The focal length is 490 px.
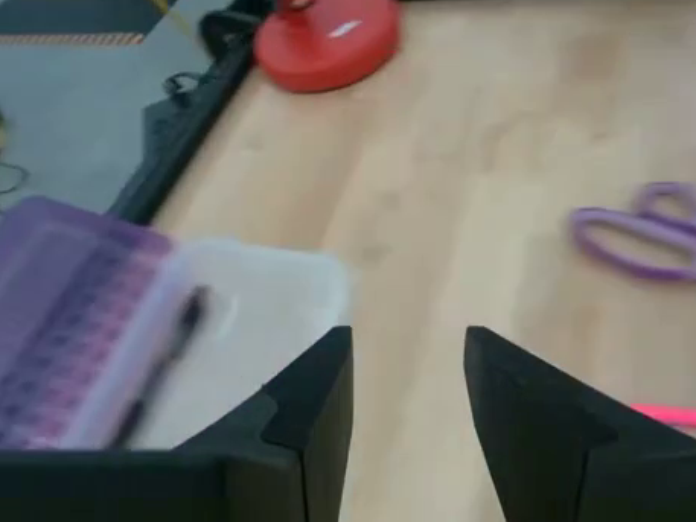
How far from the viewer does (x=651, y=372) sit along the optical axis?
25.3 cm

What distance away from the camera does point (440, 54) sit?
450 mm

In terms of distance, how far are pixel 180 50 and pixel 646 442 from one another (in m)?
2.670

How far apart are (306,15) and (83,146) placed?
1997 millimetres

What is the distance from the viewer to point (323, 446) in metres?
0.072

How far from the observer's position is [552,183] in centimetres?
33.8

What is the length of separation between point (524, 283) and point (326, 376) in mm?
248

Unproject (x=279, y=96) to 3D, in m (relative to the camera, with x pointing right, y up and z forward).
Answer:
(-0.065, 0.158, 0.477)

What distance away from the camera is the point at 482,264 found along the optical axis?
1.041 feet

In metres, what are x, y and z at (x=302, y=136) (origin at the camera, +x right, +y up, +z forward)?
(-0.040, 0.110, 0.436)

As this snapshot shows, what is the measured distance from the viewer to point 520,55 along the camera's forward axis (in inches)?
16.54

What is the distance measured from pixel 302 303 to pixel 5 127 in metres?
2.703

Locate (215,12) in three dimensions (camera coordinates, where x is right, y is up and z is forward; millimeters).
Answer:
(-139, 261, 523)

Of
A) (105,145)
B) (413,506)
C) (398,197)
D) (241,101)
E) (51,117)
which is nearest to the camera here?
(413,506)

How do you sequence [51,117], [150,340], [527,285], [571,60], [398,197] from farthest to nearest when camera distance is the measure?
1. [51,117]
2. [571,60]
3. [398,197]
4. [150,340]
5. [527,285]

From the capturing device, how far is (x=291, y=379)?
79 mm

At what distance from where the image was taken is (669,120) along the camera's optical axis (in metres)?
0.341

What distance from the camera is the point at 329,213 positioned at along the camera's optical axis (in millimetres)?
376

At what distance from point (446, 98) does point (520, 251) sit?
167 millimetres

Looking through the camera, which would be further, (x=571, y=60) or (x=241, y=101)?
(x=241, y=101)

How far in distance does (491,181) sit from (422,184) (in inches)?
1.96

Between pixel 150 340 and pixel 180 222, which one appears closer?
pixel 150 340

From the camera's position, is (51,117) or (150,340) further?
(51,117)
